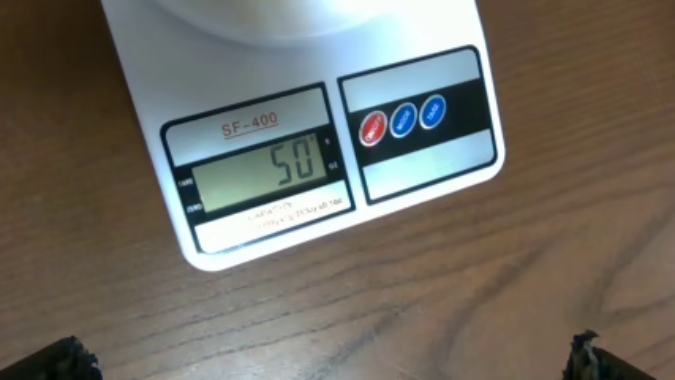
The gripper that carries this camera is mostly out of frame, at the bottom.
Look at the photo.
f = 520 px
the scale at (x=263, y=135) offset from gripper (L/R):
Left 0.03m
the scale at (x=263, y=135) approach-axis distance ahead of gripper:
0.12m
